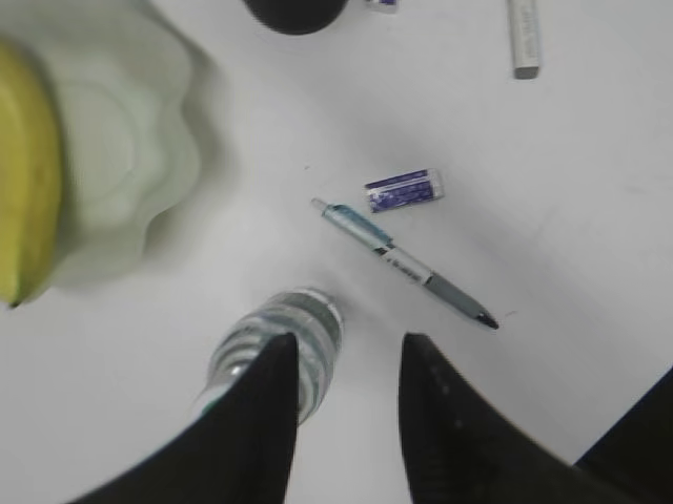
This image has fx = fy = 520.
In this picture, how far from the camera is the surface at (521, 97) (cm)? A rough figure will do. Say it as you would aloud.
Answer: Thirty-four centimetres.
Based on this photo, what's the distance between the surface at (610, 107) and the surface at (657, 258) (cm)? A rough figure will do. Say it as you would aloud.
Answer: Ten centimetres.
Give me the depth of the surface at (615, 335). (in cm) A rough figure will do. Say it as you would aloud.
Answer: Thirty-four centimetres.
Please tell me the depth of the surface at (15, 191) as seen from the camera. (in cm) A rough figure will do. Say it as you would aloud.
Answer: Thirty-two centimetres.
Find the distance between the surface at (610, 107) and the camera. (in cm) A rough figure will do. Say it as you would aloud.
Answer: Thirty-four centimetres.
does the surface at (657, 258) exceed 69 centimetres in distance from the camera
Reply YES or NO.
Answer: NO.
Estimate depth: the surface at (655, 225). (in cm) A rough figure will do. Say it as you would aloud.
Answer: Thirty-four centimetres.
